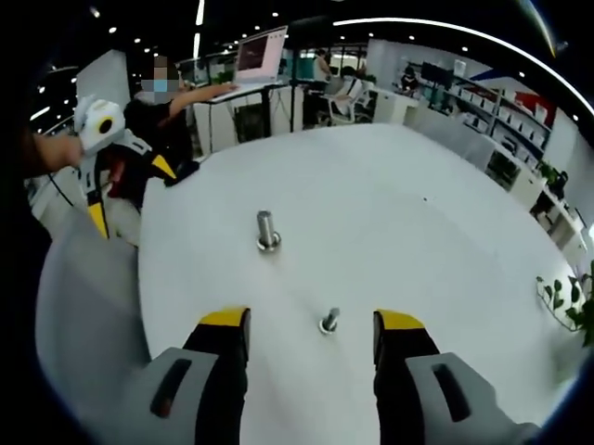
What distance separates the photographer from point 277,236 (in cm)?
28.6

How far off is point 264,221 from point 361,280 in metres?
0.150

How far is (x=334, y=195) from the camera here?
38.3 cm

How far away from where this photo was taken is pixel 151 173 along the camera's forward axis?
223 mm

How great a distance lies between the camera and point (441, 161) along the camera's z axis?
573 millimetres

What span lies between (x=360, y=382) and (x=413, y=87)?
3720 mm

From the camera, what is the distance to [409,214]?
1.152 ft

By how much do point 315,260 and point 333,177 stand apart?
0.227m

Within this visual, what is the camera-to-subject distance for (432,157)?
1.930ft

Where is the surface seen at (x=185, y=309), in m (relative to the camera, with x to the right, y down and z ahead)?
(-0.156, 0.108, 0.208)

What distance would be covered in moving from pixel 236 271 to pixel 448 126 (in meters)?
1.037

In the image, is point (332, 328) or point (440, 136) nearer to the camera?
point (332, 328)

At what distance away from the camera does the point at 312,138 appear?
1.974ft

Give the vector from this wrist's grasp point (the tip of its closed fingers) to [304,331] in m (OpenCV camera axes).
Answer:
(-0.003, 0.058, 0.077)

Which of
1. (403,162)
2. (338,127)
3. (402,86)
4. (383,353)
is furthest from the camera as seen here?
(402,86)

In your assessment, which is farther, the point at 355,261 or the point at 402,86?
the point at 402,86

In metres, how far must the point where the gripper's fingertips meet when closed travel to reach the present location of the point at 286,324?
0.100

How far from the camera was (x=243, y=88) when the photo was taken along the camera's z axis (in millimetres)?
520

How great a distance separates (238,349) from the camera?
71mm

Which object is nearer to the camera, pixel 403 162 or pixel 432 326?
pixel 432 326

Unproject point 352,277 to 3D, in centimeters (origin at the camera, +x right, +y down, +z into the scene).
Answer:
(6.5, 6.9, 25.5)

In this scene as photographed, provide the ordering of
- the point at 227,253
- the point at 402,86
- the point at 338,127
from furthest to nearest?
the point at 402,86, the point at 338,127, the point at 227,253

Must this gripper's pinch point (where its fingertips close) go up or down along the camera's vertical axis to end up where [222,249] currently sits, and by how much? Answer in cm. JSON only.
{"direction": "up", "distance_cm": 2.7}

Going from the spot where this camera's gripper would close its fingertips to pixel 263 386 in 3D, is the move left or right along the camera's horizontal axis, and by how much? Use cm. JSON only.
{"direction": "left", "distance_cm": 4.7}

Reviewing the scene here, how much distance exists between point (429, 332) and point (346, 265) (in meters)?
0.153

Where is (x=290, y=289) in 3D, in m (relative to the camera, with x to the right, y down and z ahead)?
(-0.018, 0.080, 0.241)

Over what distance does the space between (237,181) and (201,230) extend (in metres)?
0.152
